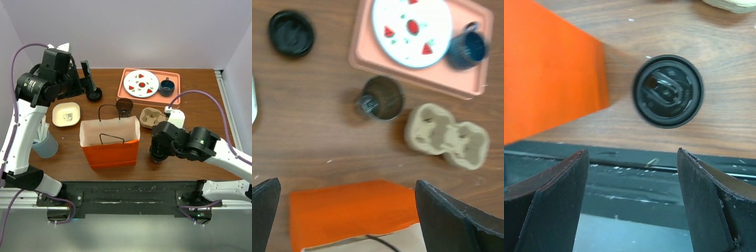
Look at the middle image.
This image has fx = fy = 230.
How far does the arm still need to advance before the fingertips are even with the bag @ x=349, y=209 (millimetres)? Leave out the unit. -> 75
